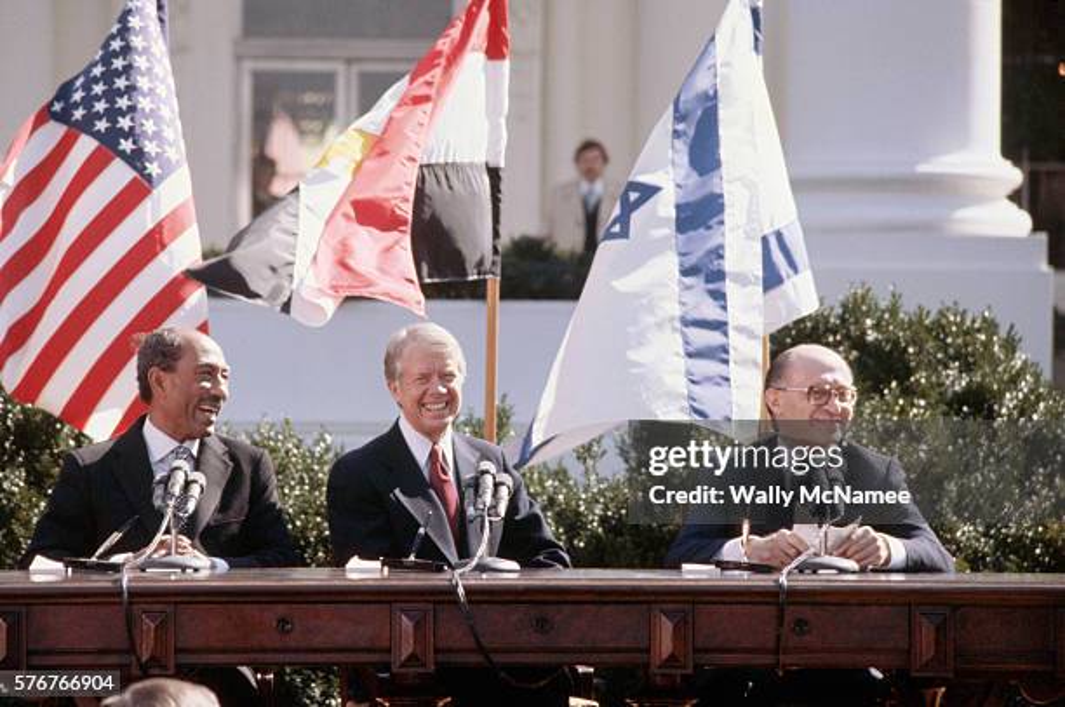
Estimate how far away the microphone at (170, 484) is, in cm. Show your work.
Edge pixels: (183, 459), (156, 509)
Real size parallel to the image plane ≈ 16.0 cm
Size in pixels = √((183 - 156)² + (509 - 459)²) = 57 px
Focal length ≈ 5210 px
Depth = focal length × real size / size in pixels = 5210 × 16.0 / 57 = 1462.5 cm
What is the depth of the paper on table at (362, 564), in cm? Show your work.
Edge pixels: (344, 566), (384, 567)
Real size parallel to the image plane ≈ 11.3 cm
Size in pixels = √((384 - 344)² + (567 - 566)²) = 40 px
Depth = focal length × real size / size in pixels = 5210 × 11.3 / 40 = 1471.8 cm
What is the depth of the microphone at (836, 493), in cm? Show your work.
Edge pixels: (836, 468), (836, 524)
Real size parallel to the image plane ≈ 16.5 cm
Size in pixels = 524 - 468 = 56 px
Depth = focal length × real size / size in pixels = 5210 × 16.5 / 56 = 1535.1 cm
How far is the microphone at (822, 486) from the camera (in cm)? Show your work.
Edge pixels: (822, 469), (822, 526)
Real size parallel to the image plane ≈ 16.7 cm
Size in pixels = 526 - 469 = 57 px
Depth = focal length × real size / size in pixels = 5210 × 16.7 / 57 = 1526.4 cm
